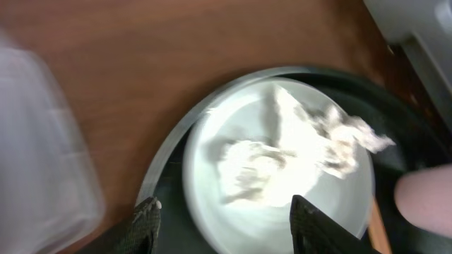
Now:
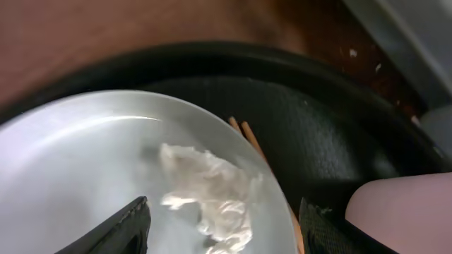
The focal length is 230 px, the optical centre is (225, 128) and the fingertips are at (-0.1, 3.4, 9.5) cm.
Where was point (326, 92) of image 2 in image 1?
[397, 116]
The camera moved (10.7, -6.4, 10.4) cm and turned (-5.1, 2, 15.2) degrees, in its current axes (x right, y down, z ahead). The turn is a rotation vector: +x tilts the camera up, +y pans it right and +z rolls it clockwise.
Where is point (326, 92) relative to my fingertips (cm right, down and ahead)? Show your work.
Same point in image 1: (397, 116)
Lens distortion: small
Corrected for the turn = (397, 116) rotated by (5.1, -2, -15.2) degrees = (376, 53)
Shift in x = 376 - 326 = 50 px
Pixels from centre = 376 - 225 = 151 px
Depth = (focal length × move right - pixels from centre × move ahead) / shift = (230 × 10.7 - 151 × 10.4) / 50 = (2461 - 1570.4) / 50 = 890.6 / 50 = 17.8 cm
Right of the camera = (x - centre x) × depth / focal length = (326 - 225) × 17.8 / 230 = 7.8 cm
Down from the camera = (y - centre y) × depth / focal length = (92 - 128) × 17.8 / 230 = -2.8 cm
Offset = (right, down, depth) - fingertips = (7.8, -2.8, 17.8) - (-0.1, 3.4, 9.5) = (7.9, -6.2, 8.3) cm
Between the fingers? no
